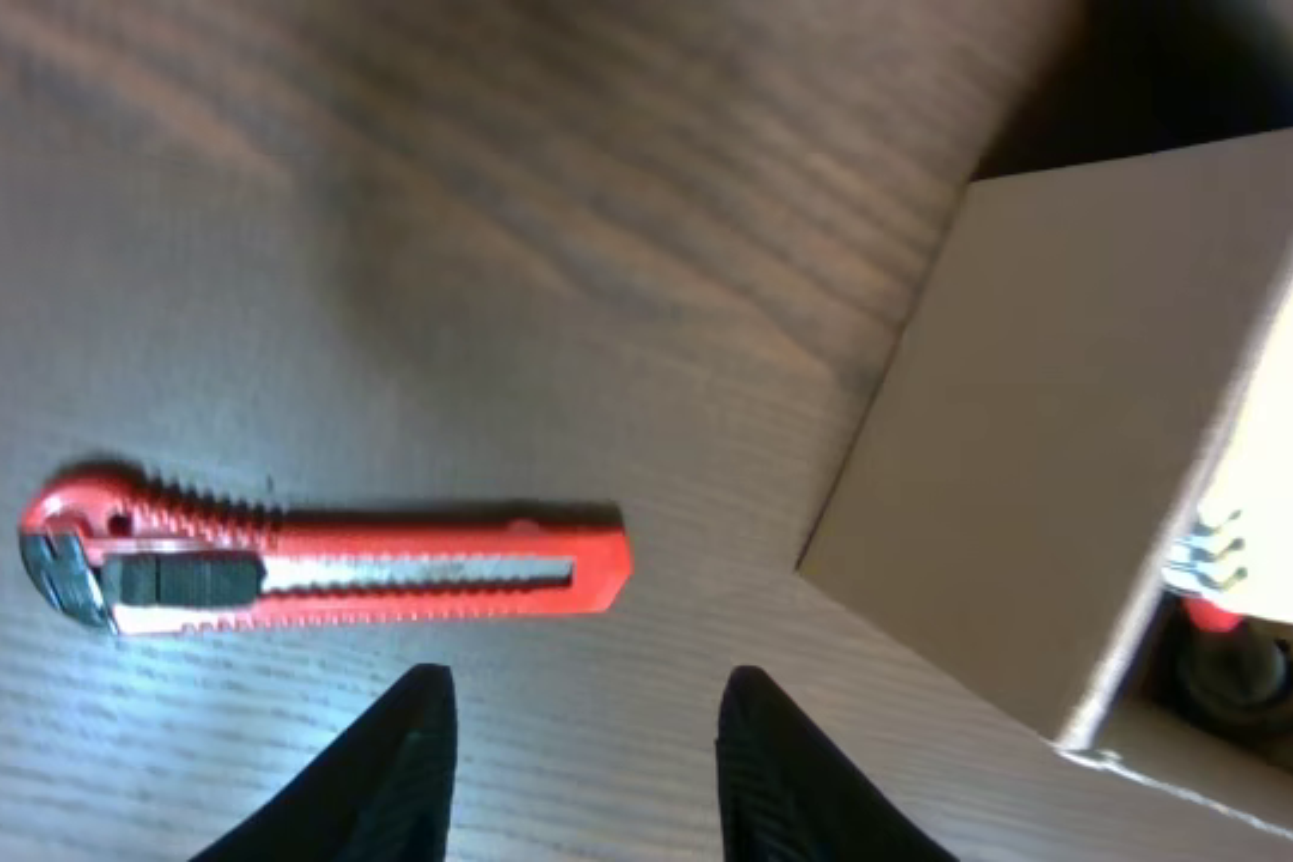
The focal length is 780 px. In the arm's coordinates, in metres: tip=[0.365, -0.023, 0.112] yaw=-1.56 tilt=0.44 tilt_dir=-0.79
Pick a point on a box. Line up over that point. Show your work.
Box: pixel (1155, 195)
Where the gripper would land: (437, 490)
Offset right in the picture ≈ 0.149 m
Offset up in the picture ≈ 0.075 m
Picture right, in the arm's axes = (cos(yaw), sin(yaw)) = (cos(-1.56), sin(-1.56)) = (0.011, -1.000)
Picture up, in the arm's axes = (-sin(yaw), cos(yaw)) = (1.000, 0.011)
Move = offset right × picture right + offset up × picture up = 0.149 × (0.011, -1.000) + 0.075 × (1.000, 0.011) = (0.077, -0.148) m
Target = tip + move = (0.365, -0.023) + (0.077, -0.148) = (0.442, -0.171) m
Distance to move = √(0.077² + (-0.148)²) = 0.167 m
Lined up already (within 0.02 m)? 0.167 ≥ 0.02, so no
